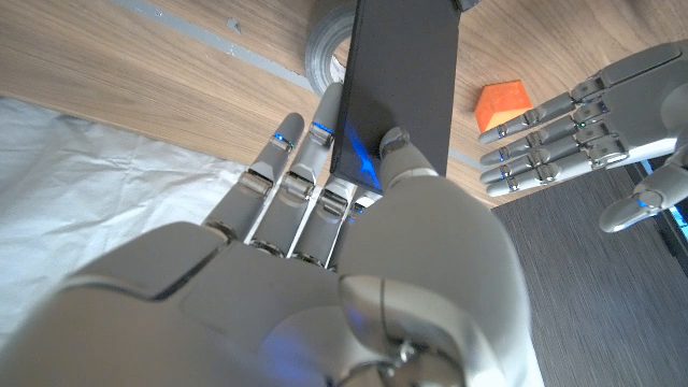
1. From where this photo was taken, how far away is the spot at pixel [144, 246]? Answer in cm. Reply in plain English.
The z-distance from the camera to the spot at pixel [144, 246] is 6.3 cm.
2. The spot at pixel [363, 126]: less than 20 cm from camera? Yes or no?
Yes.
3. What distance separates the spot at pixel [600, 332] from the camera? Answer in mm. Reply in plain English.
The spot at pixel [600, 332] sits 1316 mm from the camera.
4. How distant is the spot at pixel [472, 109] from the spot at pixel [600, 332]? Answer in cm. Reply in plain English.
The direct distance between the spot at pixel [600, 332] and the spot at pixel [472, 109] works out to 171.6 cm.
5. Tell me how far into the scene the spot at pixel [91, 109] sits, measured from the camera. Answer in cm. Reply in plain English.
The spot at pixel [91, 109] appears at a camera distance of 40.6 cm.
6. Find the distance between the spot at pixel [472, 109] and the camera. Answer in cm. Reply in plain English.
The spot at pixel [472, 109] sits 41.8 cm from the camera.
